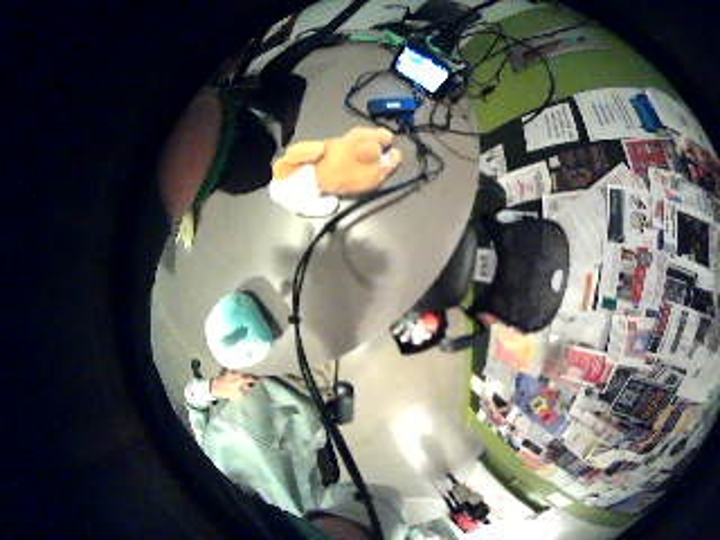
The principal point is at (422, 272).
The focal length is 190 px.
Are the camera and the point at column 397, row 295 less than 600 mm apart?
yes
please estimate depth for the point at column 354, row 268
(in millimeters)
approximately 304 mm
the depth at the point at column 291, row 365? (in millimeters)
approximately 262 mm
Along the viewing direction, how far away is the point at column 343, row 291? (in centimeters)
approximately 29.8 cm
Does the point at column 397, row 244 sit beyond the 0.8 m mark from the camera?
no
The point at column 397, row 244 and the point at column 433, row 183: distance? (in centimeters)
approximately 14.7 cm
